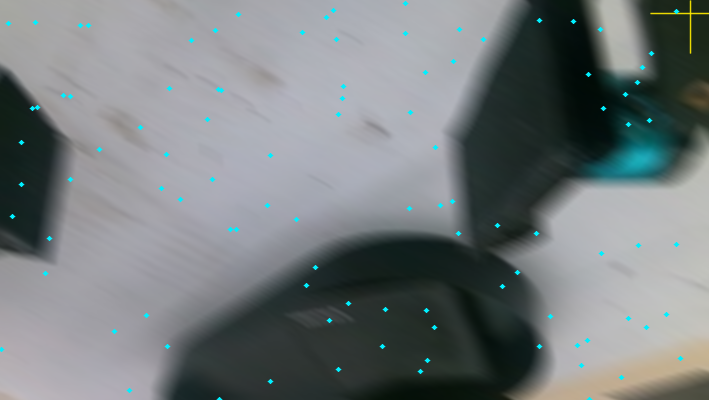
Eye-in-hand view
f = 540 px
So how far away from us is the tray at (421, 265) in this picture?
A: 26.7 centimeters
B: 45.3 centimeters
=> A: 26.7 centimeters
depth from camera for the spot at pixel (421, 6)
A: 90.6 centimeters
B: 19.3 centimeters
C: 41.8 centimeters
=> B: 19.3 centimeters
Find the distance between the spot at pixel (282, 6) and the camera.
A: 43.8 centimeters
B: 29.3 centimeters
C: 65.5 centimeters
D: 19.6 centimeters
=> D: 19.6 centimeters
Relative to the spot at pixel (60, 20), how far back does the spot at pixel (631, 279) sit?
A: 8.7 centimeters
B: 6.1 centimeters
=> A: 8.7 centimeters
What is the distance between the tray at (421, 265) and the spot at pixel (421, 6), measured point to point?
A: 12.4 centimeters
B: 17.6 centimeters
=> A: 12.4 centimeters
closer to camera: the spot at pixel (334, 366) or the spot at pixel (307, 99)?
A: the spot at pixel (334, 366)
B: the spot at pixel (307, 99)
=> B: the spot at pixel (307, 99)
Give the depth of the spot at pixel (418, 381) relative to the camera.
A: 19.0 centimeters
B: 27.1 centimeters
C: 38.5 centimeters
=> C: 38.5 centimeters
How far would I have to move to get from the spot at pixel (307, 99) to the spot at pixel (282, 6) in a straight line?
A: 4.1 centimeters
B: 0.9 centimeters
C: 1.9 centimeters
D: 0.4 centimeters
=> A: 4.1 centimeters
